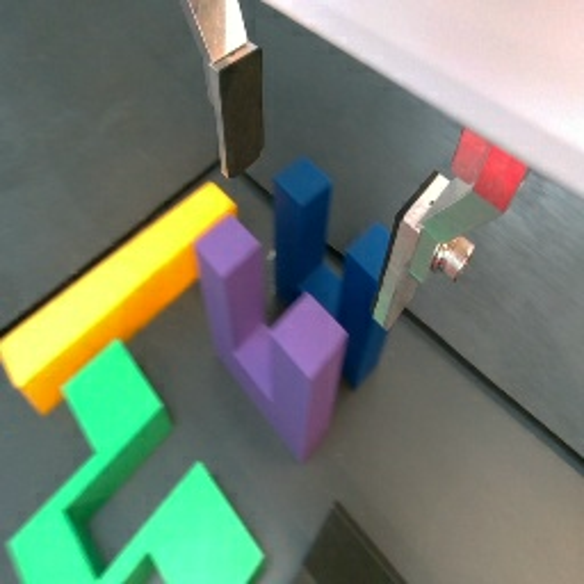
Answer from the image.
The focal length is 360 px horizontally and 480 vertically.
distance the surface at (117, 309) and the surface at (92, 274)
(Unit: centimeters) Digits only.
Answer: 3.3
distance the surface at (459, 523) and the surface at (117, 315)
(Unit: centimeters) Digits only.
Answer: 27.8
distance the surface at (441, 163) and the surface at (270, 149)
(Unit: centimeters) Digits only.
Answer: 17.6
